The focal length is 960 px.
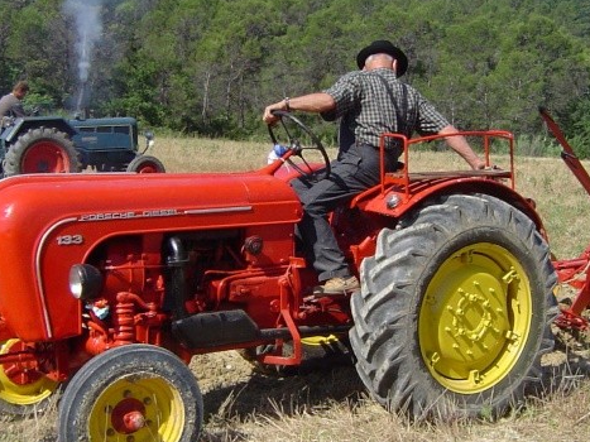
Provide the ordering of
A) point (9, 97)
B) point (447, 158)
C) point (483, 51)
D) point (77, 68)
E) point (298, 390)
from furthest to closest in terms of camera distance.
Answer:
point (483, 51), point (77, 68), point (447, 158), point (9, 97), point (298, 390)

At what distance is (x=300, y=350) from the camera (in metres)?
4.71

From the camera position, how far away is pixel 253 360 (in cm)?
549

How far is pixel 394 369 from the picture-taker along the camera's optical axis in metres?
4.55

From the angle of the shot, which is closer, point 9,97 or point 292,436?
point 292,436

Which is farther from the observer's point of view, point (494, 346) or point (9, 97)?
point (9, 97)

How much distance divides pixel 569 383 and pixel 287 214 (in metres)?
1.88

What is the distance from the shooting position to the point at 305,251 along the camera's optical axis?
197 inches

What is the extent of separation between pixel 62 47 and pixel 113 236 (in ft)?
132

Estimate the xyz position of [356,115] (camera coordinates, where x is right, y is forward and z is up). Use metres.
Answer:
(0.33, 5.04, 0.55)

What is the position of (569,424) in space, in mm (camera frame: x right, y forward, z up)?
(1359, 4679, -1011)

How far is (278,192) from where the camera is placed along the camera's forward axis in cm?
482

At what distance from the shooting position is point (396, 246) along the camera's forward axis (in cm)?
463

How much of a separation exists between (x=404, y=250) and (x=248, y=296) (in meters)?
0.81

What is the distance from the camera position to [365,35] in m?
50.3

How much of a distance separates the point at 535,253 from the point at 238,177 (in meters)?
1.60

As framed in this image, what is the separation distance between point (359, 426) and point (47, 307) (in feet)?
5.25

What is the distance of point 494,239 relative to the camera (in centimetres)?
484

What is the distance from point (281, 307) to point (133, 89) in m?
37.3

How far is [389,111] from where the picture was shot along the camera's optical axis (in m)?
4.99

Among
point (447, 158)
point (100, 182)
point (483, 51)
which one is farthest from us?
point (483, 51)

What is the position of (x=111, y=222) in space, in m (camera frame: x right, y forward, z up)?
(-0.82, 4.34, -0.01)
